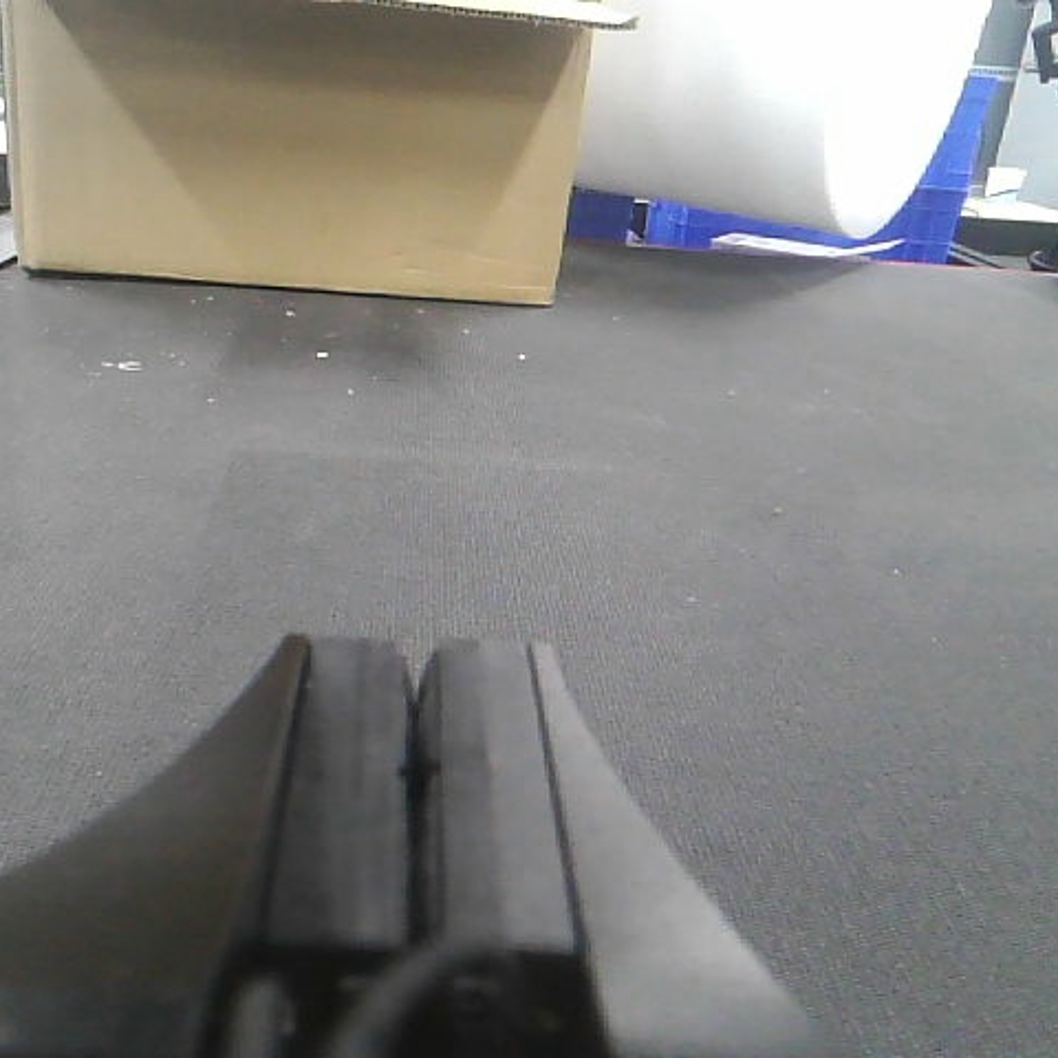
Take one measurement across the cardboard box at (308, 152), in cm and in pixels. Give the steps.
Actual span ~ 43.7 cm
Edges: (12, 152), (576, 152)
Span in pixels = 576 - 12 = 564 px
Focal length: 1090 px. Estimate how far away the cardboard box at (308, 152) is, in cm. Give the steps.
Distance = focal length * actual span / span in pixels = 1090 * 43.7 / 564 = 84.5 cm
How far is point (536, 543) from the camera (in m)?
0.486
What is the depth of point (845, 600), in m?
0.457
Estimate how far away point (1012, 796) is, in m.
0.341
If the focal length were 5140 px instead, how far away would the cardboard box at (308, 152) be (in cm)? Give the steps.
Distance = focal length * actual span / span in pixels = 5140 * 43.7 / 564 = 398.3 cm
